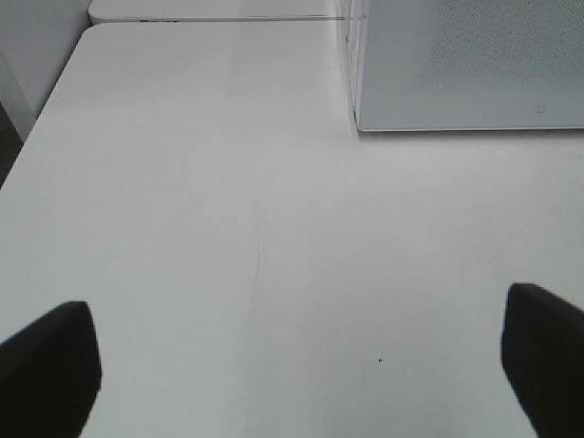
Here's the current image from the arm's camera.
Checking: how far is the white counter at pixel x=232, y=237 from my camera right now?
A: 76.7 centimetres
B: 45.3 centimetres
B
Checking: how far is pixel x=407, y=155 from my camera right now?
A: 50.7 centimetres
B: 24.4 centimetres
C: 105.5 centimetres
D: 219.4 centimetres
A
Checking: how far is pixel x=153, y=100 from my camera right now?
A: 39.4 centimetres
B: 87.4 centimetres
C: 58.7 centimetres
C
Checking: how far is pixel x=137, y=400 from my camera right now?
A: 17.5 centimetres
B: 36.4 centimetres
B
Checking: how far is pixel x=583, y=370 from my camera right now?
A: 4.8 centimetres
B: 9.2 centimetres
B
